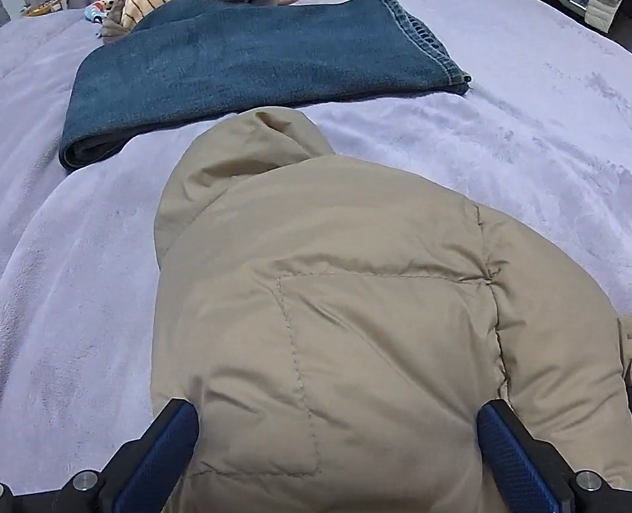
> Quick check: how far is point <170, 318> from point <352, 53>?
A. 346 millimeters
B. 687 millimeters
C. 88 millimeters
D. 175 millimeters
A
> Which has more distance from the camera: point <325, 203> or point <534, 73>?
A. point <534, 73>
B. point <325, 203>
A
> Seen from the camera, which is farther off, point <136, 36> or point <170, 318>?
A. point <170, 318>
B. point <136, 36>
B
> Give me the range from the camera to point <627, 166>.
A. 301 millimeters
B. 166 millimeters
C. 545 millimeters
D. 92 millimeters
A
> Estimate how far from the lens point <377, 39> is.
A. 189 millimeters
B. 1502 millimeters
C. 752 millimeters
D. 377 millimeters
D
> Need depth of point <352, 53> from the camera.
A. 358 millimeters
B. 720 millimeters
A
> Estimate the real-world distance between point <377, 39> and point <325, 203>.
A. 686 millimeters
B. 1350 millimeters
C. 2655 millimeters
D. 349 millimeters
D
